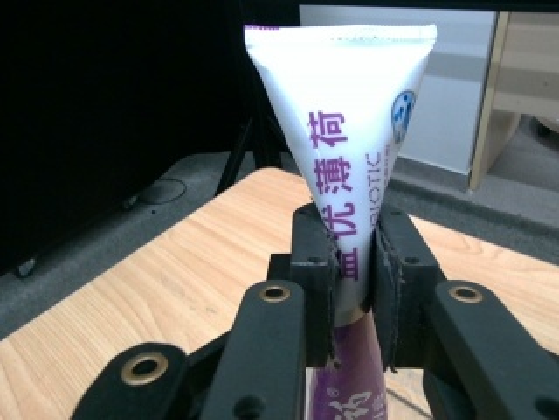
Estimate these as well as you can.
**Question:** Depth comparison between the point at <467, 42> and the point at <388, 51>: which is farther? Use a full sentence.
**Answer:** In this photo, of the point at <467, 42> and the point at <388, 51>, the more distant one is the point at <467, 42>.

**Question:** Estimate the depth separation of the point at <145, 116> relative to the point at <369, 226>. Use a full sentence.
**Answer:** How much farther the point at <145, 116> is than the point at <369, 226> from the camera: 140.9 cm.

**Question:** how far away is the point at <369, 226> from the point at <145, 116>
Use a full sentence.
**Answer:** The segment joining the point at <145, 116> and the point at <369, 226> has a length of 154.7 cm.

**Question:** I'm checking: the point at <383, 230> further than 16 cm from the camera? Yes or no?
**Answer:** No

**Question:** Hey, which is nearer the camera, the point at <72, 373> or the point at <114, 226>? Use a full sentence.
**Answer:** Between the point at <72, 373> and the point at <114, 226>, the lens is nearest to the point at <72, 373>.

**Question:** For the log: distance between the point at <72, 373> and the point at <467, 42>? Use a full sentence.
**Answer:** Taking depth into account, the point at <72, 373> and the point at <467, 42> are 126.7 cm apart.

